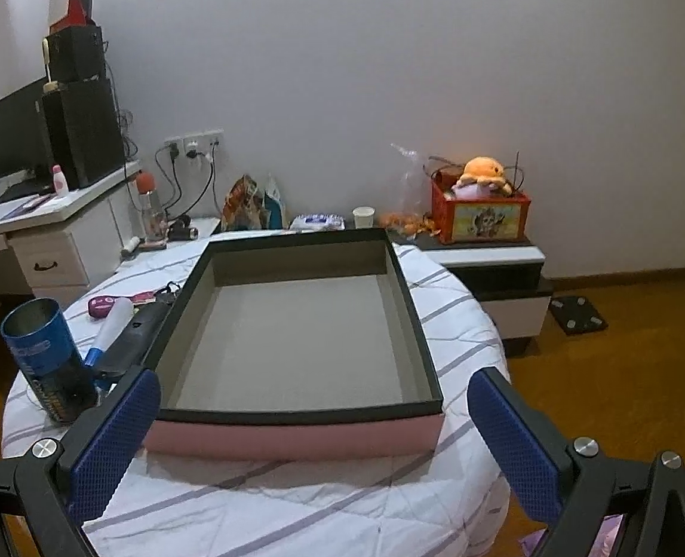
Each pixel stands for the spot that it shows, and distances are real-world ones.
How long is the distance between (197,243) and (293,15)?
95.7 centimetres

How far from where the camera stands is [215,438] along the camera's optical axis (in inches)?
9.52

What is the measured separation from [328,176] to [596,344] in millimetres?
1326

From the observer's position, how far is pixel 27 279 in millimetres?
939

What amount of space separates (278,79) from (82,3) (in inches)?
33.14

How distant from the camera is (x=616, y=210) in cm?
139.7

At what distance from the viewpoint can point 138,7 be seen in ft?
3.13

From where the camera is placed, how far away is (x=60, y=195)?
94.1 centimetres

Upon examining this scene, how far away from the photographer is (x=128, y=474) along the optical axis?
0.767 feet

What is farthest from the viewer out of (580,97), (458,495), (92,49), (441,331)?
(580,97)

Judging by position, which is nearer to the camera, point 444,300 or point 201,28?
point 444,300

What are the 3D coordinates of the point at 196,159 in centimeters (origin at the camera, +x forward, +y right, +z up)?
(130.1, -56.1, 46.0)

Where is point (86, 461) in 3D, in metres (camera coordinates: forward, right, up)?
(0.058, -0.054, -0.041)

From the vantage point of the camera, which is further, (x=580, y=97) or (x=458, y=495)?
(x=580, y=97)

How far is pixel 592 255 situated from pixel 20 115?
8.838ft

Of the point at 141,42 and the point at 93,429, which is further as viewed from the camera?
the point at 141,42

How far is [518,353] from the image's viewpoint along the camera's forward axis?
1303 millimetres

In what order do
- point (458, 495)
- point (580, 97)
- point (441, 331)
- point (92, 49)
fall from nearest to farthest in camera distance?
point (458, 495) < point (441, 331) < point (92, 49) < point (580, 97)

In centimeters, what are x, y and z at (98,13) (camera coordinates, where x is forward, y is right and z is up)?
(93.8, -95.1, 105.9)

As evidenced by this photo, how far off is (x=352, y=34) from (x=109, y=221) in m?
1.07

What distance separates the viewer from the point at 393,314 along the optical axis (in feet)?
1.34

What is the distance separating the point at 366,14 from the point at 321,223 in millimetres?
791

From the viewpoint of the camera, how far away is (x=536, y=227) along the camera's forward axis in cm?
144.9
